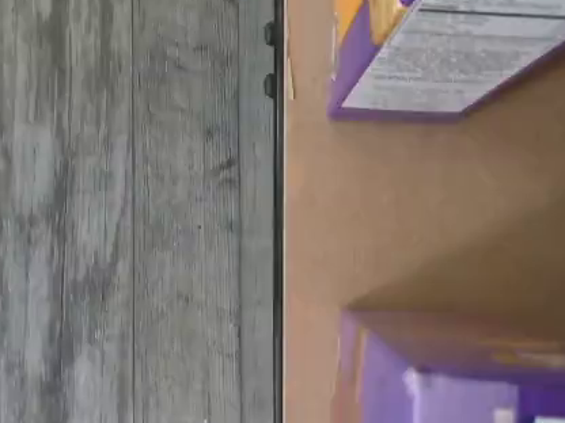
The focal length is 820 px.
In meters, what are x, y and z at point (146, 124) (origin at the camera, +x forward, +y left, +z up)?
(0.369, 0.061, 0.039)

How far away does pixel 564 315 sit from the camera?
11.88 inches

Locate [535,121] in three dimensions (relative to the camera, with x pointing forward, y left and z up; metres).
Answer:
(0.306, -0.094, 0.033)

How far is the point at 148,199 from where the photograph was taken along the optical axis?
1.203 feet

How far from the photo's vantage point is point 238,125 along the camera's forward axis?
1.220 ft

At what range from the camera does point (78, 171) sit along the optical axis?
36.5 centimetres

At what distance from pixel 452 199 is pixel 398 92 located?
2.48 inches

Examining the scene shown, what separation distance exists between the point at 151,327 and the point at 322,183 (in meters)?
0.113

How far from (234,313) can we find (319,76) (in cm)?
11.9

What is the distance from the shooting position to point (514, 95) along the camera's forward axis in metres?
0.306

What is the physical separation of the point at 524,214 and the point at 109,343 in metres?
0.185

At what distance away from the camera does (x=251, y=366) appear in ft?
1.199

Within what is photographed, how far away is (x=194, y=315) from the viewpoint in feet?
1.197

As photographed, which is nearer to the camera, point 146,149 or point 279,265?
point 279,265

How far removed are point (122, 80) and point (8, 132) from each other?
0.054 meters

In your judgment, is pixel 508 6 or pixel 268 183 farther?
pixel 268 183

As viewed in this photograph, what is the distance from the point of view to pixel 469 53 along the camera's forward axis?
20.9cm

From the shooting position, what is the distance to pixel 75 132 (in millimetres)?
366

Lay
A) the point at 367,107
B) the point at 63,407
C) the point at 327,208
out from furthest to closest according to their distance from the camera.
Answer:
the point at 63,407, the point at 327,208, the point at 367,107

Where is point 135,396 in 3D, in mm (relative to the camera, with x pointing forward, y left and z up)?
(361, 65, -82)

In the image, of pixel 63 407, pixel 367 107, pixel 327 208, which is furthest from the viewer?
pixel 63 407

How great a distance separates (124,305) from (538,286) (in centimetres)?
17.7

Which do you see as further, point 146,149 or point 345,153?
point 146,149
